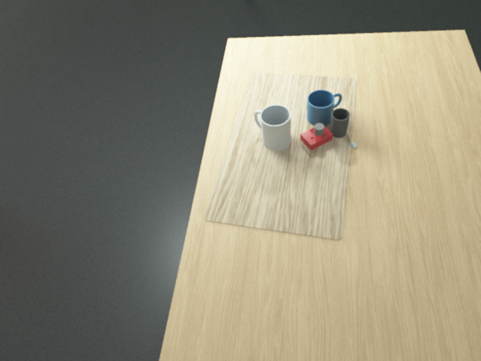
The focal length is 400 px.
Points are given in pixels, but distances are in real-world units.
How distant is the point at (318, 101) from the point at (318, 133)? 5.4 inches
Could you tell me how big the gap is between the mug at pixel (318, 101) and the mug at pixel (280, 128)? 3.0 inches
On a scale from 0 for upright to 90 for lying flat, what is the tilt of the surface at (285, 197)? 90°
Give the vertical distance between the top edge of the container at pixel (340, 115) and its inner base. 2.7 inches
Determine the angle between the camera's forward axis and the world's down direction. 37°
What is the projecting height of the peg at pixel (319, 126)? 1.0 inches
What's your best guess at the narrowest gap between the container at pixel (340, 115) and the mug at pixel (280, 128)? 4.6 inches
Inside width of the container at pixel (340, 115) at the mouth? 1.8 inches
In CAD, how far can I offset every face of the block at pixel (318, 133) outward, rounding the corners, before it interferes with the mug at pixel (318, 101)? 0.3 inches
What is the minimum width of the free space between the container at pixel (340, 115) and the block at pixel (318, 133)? 0.3 inches
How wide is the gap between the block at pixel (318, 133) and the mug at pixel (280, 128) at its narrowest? 1.1 inches
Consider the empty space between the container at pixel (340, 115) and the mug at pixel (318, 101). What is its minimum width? 0.7 inches
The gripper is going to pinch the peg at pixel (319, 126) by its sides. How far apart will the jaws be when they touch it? 1.1 inches
